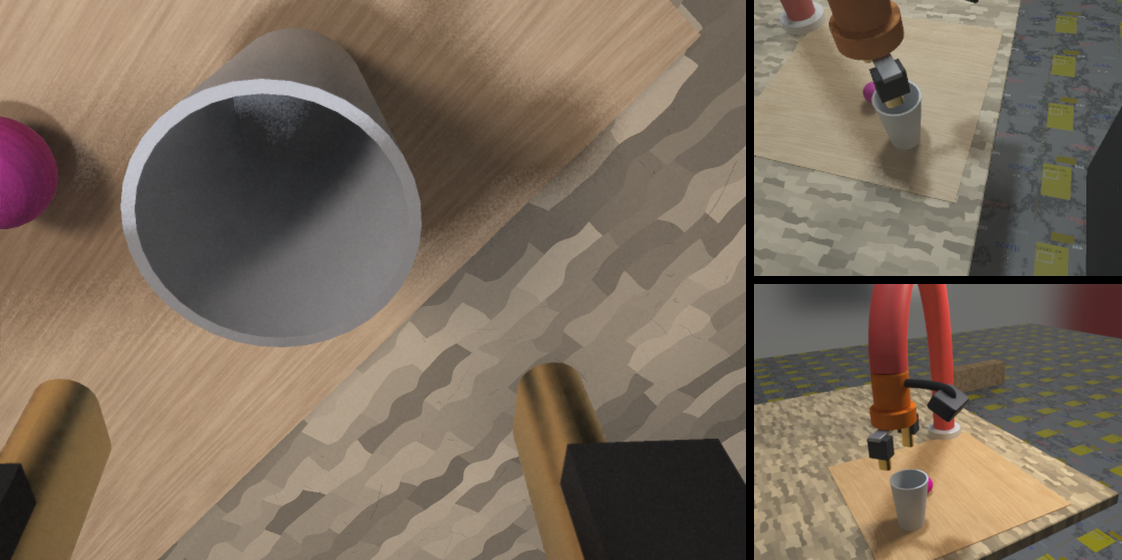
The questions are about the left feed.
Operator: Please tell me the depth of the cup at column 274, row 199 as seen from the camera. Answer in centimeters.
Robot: Its depth is about 22.8 centimeters.
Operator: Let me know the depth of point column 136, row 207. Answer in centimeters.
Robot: About 15.9 centimeters from the camera.
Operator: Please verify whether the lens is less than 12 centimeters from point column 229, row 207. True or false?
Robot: False.
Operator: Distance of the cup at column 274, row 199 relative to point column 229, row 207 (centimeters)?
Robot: It's about 2.0 centimeters.
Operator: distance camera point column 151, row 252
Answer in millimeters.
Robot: Maybe 168 millimeters.
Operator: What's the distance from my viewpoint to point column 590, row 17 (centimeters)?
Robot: It's roughly 23.1 centimeters from the lens.
